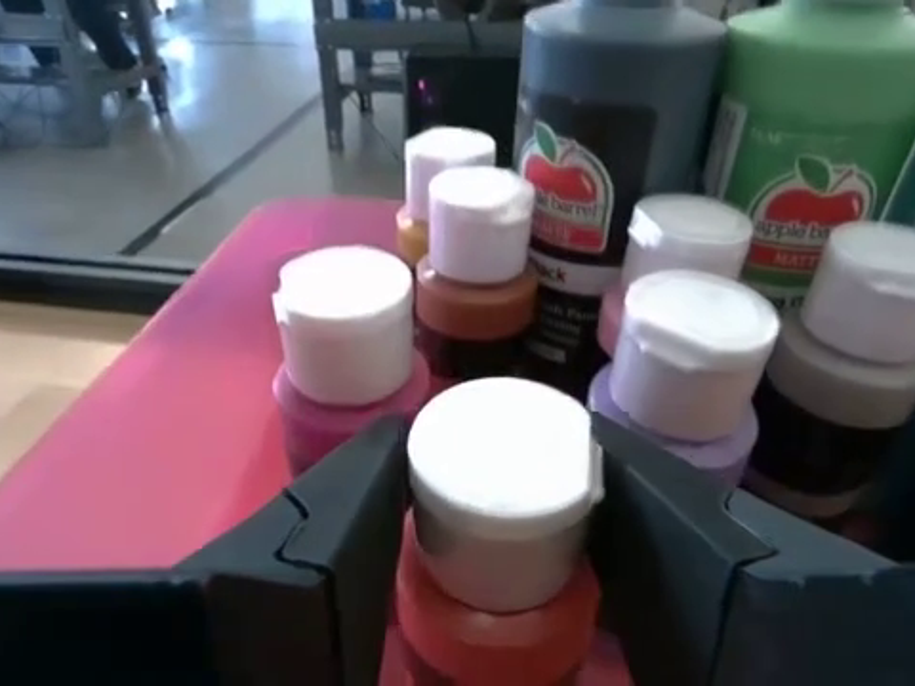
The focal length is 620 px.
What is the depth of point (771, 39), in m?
0.14
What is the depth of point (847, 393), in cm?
13.5
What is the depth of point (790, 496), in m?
0.15
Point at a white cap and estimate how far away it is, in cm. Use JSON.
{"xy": [893, 275], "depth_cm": 12.5}
